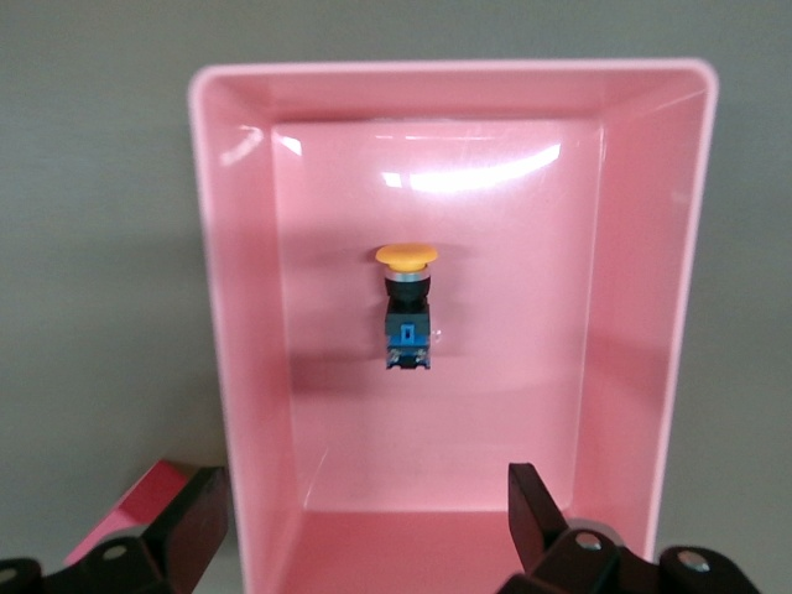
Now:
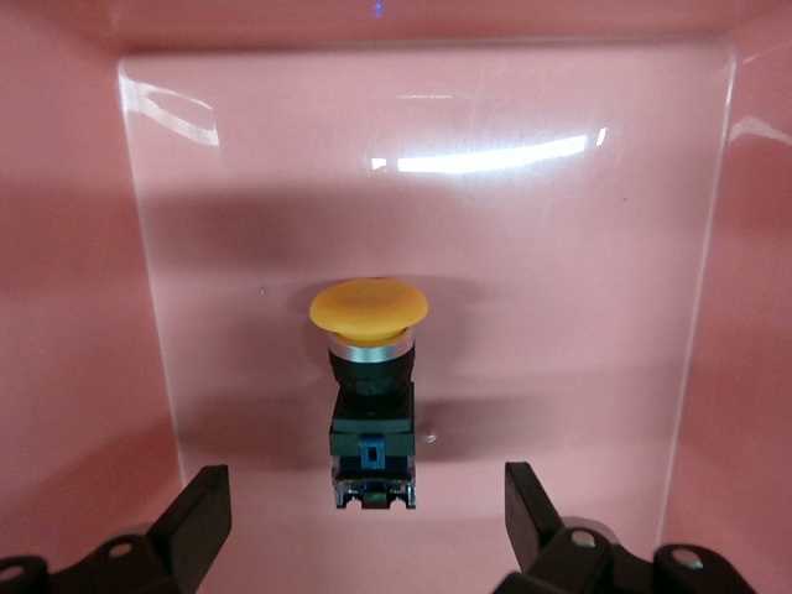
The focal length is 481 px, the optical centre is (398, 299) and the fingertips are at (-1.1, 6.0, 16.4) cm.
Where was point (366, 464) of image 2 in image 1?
[404, 340]
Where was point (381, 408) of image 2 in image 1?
[413, 309]
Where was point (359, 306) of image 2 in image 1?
[402, 251]
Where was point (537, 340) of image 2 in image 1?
[499, 282]
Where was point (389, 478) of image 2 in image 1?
[416, 349]
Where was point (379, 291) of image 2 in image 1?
[411, 247]
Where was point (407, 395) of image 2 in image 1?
[426, 307]
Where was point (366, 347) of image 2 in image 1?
[405, 273]
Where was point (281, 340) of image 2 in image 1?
[354, 281]
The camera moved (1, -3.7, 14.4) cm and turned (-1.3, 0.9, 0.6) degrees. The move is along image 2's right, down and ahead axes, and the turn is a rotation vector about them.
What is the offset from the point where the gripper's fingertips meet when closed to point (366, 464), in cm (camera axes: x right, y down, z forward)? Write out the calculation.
In image 1: (404, 340)
Lens distortion: small
With the camera's turn undone = (404, 340) rotated by (1.3, -0.9, -0.6) degrees = (397, 329)
Parallax in y = 329 - 464 = -135 px
Pixels from centre = 329 - 299 = 30 px
Depth = (focal length * move down - pixels from centre * move ahead) / parallax = (481 * (-3.7) - 30 * 14.4) / (-135) = (-1779.7 - 432) / (-135) = -2211.7 / (-135) = 16.4 cm
Right of the camera = (x - centre x) * depth / focal length = (366 - 398) * 16.4 / 481 = -1.1 cm
Down from the camera = (y - centre y) * depth / focal length = (464 - 299) * 16.4 / 481 = 5.6 cm
Offset = (right, down, depth) - fingertips = (-1.1, 5.6, 16.4) - (-1.1, 6.0, 16.4) = (0.0, -0.4, 0.0) cm
Between the fingers? yes
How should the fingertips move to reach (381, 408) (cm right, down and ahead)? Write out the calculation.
In image 1: (413, 309)
Lens distortion: small
With the camera's turn undone = (413, 309) rotated by (1.3, -0.9, -0.6) degrees = (405, 298)
Parallax in y = 298 - 408 = -110 px
Pixels from centre = 298 - 299 = -1 px
Depth = (focal length * move down - pixels from centre * move ahead) / parallax = (481 * (-3.7) - (-1) * 14.4) / (-110) = (-1779.7 - (-14.4)) / (-110) = -1765.3 / (-110) = 16.0 cm
Right of the camera = (x - centre x) * depth / focal length = (381 - 398) * 16.0 / 481 = -0.6 cm
Down from the camera = (y - centre y) * depth / focal length = (408 - 299) * 16.0 / 481 = 3.6 cm
Offset = (right, down, depth) - fingertips = (-0.6, 3.6, 16.0) - (-1.1, 6.0, 16.4) = (0.5, -2.4, -0.4) cm
Between the fingers? no
